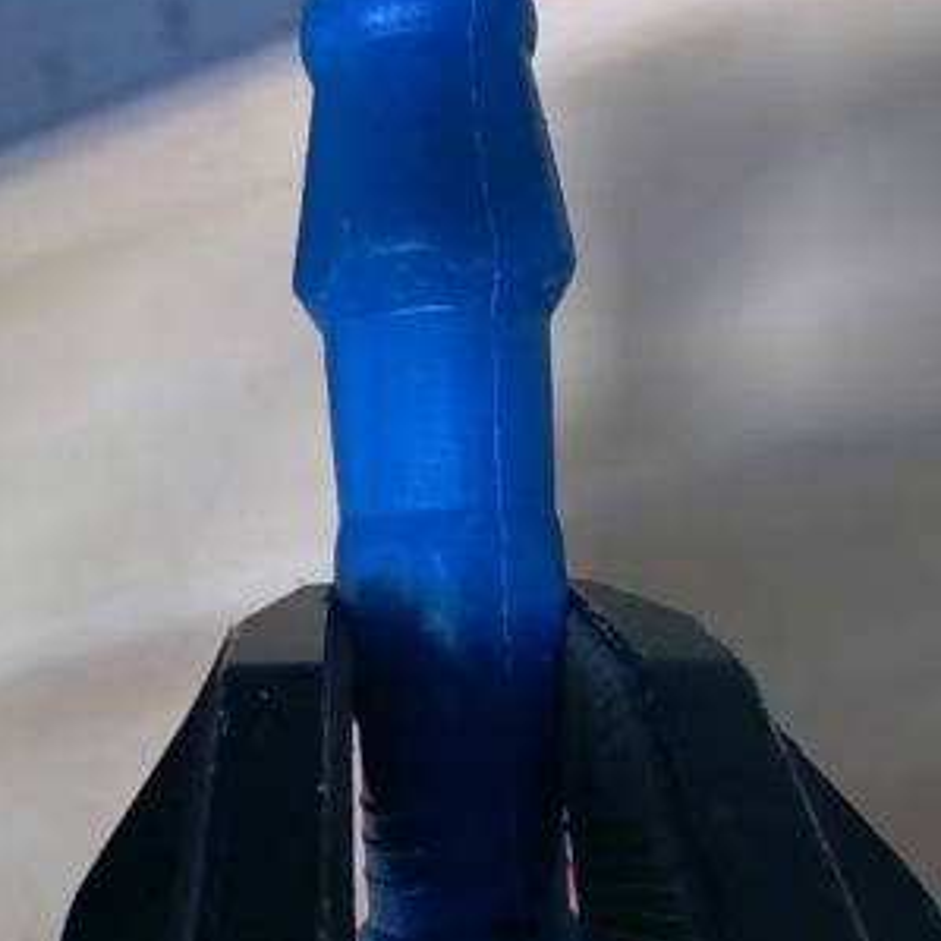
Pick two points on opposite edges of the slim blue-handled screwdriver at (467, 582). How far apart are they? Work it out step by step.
Actual span ~ 1.7 cm
Endpoints: (333, 585), (563, 581)
Span in pixels = sqrt((563 - 333)**2 + (585 - 581)**2) = 230 px
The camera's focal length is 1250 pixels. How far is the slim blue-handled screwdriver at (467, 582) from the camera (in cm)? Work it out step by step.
Distance from the camera = focal length * actual span / span in pixels = 1250 * 1.7 / 230 = 9.2 cm
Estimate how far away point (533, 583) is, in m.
0.091
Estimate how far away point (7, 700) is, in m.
0.193
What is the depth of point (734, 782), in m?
0.069
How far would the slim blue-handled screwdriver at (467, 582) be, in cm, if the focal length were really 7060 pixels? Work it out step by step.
Distance from the camera = focal length * actual span / span in pixels = 7060 * 1.7 / 230 = 52.2 cm
